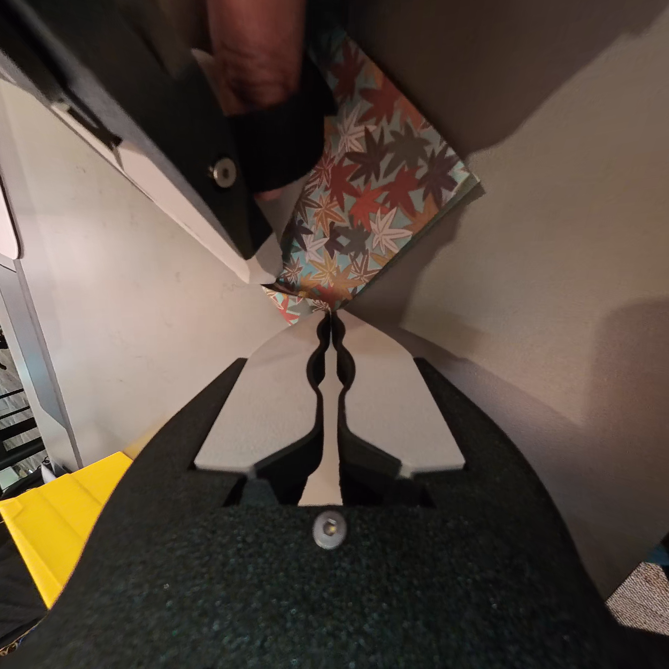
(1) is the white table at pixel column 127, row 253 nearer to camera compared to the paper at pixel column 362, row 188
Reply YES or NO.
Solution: NO
